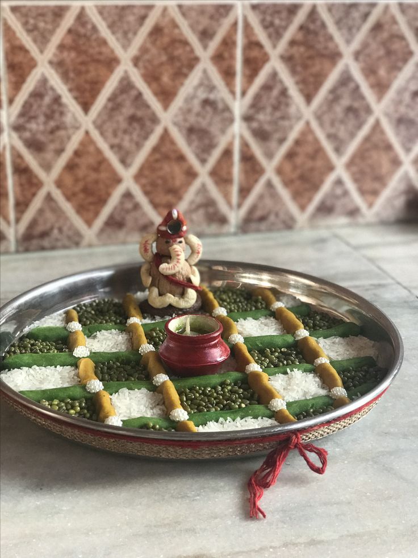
Q1. Before the grasp: does the red clay diya fit within a 8 cm grip aperture?
A1. Yes

Q2. Could a parallel gripper set to 3 cm close around the clay ganesha idol?
A2. No

Q3. I'd like the real length of the clay ganesha idol, please.
A3. 8.8 cm

